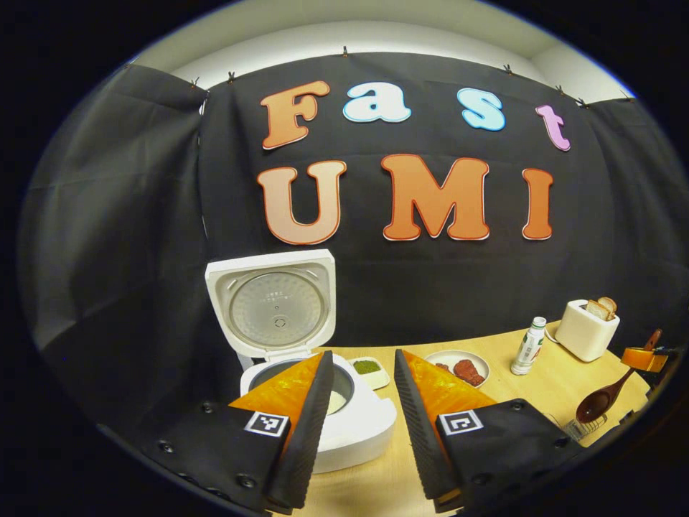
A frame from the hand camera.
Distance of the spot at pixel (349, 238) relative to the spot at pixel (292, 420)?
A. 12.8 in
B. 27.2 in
B

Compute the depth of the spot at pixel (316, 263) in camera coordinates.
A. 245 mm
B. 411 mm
B

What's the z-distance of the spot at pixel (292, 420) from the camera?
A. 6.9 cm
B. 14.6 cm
A

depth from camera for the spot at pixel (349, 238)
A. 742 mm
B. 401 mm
A

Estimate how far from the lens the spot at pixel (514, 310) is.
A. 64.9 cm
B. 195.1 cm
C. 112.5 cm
A

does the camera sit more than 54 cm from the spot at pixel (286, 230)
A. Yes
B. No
A

